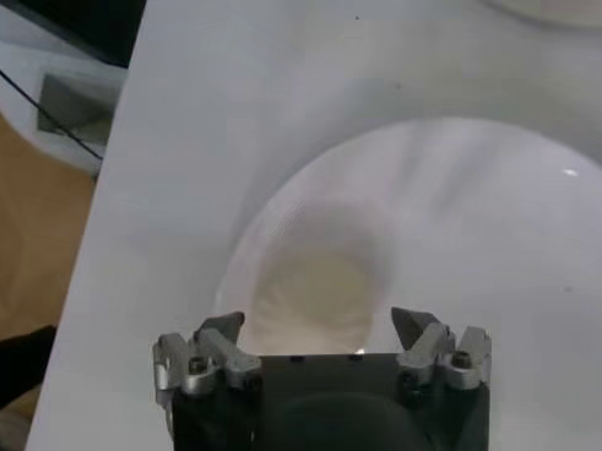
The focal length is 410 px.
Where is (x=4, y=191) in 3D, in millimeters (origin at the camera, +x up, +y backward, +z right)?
(92, -1114, -812)

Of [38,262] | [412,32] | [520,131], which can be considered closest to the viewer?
[520,131]

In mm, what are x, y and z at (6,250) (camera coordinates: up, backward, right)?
(-68, -1102, -799)

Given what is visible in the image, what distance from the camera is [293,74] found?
0.301 m

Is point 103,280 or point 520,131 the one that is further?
point 103,280

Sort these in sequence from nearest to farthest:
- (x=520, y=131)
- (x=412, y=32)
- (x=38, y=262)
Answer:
(x=520, y=131) < (x=412, y=32) < (x=38, y=262)

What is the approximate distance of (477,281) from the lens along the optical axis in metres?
0.276

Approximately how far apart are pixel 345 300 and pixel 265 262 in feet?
0.202

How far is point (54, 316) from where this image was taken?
1081 mm

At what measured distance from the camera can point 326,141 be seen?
0.970 feet

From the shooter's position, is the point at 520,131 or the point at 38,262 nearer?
the point at 520,131

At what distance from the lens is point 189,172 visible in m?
0.301

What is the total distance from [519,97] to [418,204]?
109 mm

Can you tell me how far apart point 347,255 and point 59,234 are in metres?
1.062

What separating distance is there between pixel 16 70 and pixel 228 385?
99.8cm

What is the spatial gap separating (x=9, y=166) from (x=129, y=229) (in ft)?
3.516

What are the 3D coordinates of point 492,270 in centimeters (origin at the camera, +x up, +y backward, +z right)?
(-3.1, -27.6, 13.3)

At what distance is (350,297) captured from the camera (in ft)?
0.922

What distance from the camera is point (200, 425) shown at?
131 millimetres

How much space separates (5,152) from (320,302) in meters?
1.206

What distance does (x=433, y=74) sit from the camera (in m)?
0.294

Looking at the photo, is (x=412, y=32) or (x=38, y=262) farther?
(x=38, y=262)

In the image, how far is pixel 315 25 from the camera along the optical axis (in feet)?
0.993
